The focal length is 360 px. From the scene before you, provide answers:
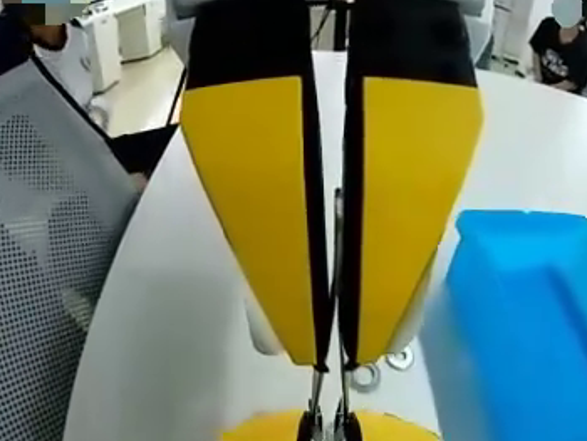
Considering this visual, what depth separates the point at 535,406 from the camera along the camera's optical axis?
0.142m

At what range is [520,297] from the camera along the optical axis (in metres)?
0.202

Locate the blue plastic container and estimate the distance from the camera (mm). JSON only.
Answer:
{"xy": [482, 346], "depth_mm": 162}

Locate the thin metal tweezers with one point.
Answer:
(317, 391)

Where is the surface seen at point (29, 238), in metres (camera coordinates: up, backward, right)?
(-0.007, -0.192, -0.180)

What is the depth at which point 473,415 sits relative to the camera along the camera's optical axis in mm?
147

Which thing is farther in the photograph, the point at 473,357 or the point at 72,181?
the point at 72,181

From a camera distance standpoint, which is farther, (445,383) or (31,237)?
(31,237)

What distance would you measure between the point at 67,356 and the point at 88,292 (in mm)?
52

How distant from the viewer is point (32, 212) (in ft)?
0.647

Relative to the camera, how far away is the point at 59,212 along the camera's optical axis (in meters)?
0.221

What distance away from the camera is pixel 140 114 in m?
2.243

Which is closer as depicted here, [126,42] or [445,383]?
[445,383]

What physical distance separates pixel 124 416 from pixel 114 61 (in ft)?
11.765

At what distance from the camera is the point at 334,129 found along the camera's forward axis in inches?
15.10

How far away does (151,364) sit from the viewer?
0.573 ft

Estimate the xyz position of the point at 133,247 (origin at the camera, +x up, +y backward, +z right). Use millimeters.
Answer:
(-18, -245, -119)

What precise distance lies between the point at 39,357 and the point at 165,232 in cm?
13.3
